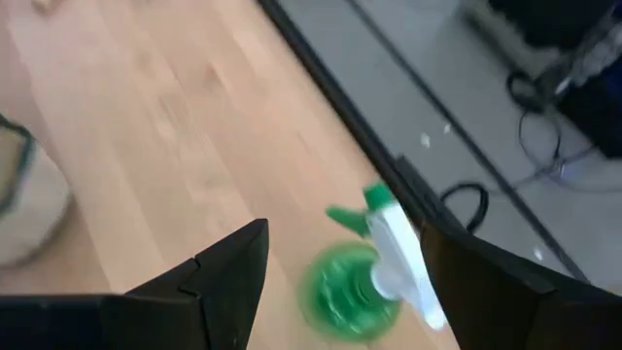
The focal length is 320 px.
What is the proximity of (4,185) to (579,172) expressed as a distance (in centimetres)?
228.5

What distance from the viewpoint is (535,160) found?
5.559ft

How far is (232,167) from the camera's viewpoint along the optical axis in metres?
0.35

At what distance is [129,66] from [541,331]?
0.45 meters

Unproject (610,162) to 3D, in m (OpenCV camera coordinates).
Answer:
(1.751, -0.084, 1.821)

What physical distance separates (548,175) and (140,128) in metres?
1.97

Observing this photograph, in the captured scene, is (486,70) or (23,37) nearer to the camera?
(23,37)

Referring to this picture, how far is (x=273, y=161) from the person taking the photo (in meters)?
0.36

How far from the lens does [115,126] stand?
1.117 ft

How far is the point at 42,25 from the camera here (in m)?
0.38

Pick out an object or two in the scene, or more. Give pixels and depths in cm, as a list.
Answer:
- green spray bottle (374,272): 22.0 cm

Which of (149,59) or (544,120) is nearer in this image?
(149,59)

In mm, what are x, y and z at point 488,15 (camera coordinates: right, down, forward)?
(1147, -1057, 2025)

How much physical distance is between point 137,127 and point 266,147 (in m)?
0.14

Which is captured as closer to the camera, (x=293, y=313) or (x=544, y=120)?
(x=293, y=313)

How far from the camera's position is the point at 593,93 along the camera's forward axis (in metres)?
1.79

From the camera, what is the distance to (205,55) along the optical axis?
41.0 cm

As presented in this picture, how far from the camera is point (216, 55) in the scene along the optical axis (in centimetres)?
41.4
